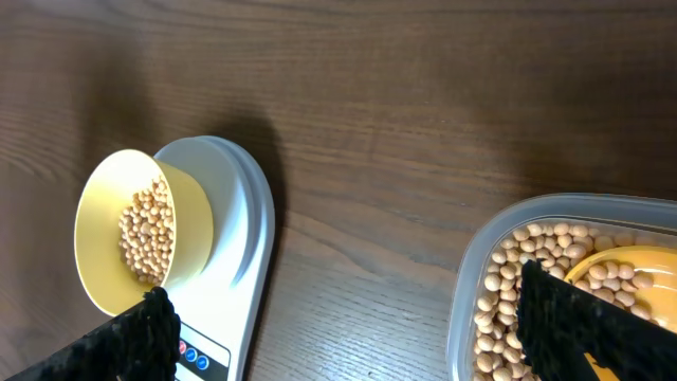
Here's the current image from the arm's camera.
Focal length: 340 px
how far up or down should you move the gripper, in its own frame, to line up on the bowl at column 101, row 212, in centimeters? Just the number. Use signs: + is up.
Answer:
-6.1
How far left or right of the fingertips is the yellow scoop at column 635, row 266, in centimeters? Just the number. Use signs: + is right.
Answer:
12.4
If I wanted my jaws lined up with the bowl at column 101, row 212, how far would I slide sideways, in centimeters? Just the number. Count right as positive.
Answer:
-19.2
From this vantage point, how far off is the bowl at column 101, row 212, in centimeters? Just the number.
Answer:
27.7
